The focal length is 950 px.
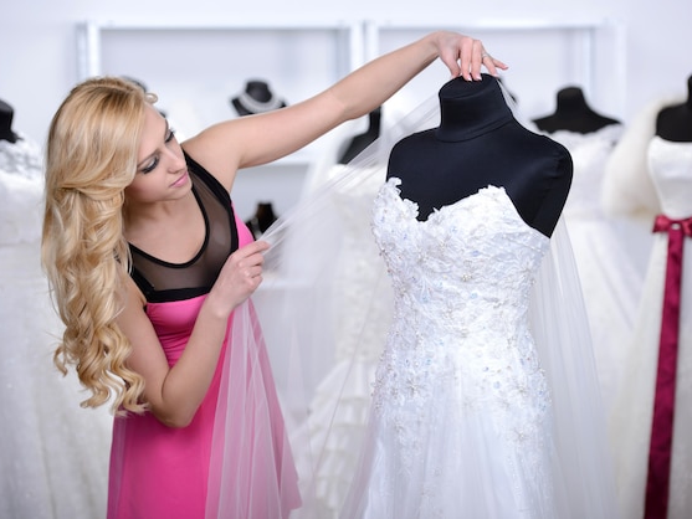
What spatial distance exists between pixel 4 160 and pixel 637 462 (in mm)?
2163

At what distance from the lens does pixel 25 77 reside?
436 cm

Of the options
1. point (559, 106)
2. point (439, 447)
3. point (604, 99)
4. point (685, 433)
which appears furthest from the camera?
point (604, 99)

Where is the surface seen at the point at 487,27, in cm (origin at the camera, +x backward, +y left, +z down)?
(-454, -67, -110)

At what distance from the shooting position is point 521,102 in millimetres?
4721

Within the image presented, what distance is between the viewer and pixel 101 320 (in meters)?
1.67

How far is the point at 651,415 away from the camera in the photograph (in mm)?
2899

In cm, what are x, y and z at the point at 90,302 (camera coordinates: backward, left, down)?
(-167, 45, 8)

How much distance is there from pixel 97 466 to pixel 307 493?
136 centimetres

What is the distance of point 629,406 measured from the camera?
301 cm

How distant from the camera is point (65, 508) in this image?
9.56 feet

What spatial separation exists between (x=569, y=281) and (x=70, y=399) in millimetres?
1825

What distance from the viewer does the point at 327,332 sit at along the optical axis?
235cm

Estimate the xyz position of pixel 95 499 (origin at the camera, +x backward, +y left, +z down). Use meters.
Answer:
(-2.98, 0.79, 0.75)

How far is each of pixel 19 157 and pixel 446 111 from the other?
180cm

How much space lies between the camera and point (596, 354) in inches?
137

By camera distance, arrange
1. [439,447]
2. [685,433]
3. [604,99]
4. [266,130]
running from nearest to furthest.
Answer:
1. [439,447]
2. [266,130]
3. [685,433]
4. [604,99]

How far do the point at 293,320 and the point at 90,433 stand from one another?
131 cm

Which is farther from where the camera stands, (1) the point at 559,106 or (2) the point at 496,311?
(1) the point at 559,106

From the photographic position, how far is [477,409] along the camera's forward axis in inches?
61.4

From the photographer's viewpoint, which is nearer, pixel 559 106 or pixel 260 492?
pixel 260 492

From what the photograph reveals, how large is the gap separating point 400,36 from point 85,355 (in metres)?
3.22
